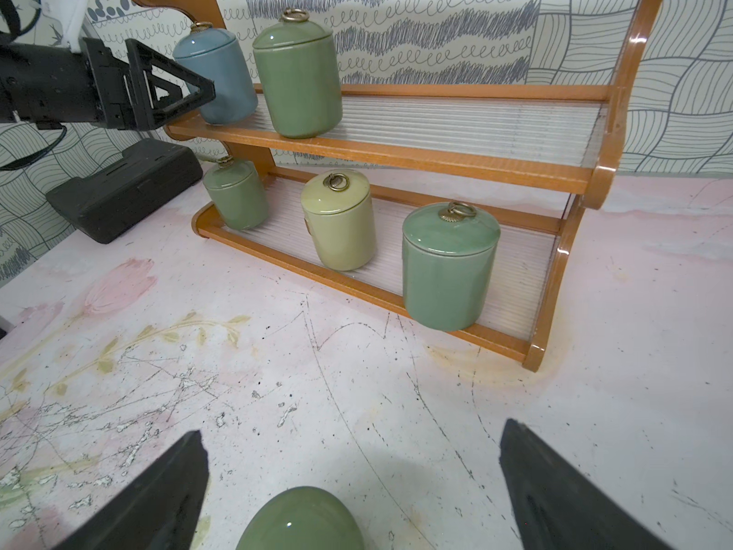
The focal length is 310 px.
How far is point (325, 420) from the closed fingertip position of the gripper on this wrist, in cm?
20.4

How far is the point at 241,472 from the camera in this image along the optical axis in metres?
0.263

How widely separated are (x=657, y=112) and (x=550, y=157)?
331mm

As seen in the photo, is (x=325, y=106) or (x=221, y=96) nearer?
(x=325, y=106)

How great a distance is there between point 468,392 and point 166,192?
62.0cm

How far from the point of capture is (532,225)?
1.238 feet

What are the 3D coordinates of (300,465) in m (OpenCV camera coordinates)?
(-0.057, 0.150, 0.261)

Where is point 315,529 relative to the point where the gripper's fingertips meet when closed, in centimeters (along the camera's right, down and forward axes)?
(-2.3, 7.6, 6.8)

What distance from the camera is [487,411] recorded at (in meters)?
0.269

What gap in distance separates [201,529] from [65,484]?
152 millimetres

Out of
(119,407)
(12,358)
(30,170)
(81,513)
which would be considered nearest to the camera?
(81,513)

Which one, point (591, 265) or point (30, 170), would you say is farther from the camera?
point (30, 170)

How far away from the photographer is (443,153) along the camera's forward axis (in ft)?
0.793

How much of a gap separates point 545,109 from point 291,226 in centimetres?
33.3

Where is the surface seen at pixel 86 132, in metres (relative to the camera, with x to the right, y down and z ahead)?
(-0.589, -0.279, 0.609)

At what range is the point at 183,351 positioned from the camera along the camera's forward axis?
0.354 m

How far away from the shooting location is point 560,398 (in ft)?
0.880

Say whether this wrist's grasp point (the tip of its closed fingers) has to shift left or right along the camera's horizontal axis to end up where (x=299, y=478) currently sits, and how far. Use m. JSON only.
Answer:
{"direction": "left", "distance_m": 0.052}

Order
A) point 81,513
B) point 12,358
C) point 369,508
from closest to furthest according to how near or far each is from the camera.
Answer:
point 369,508 < point 81,513 < point 12,358

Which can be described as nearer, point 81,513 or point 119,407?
point 81,513

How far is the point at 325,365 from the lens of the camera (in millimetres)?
318

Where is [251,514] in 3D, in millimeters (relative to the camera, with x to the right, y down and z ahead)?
(-92, 177, 243)

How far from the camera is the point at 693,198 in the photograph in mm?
393

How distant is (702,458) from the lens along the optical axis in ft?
0.760

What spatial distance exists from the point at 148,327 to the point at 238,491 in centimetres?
24.4

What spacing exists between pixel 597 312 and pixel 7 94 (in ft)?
1.788

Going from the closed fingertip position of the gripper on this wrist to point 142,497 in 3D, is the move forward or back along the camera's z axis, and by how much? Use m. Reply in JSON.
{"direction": "back", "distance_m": 0.027}
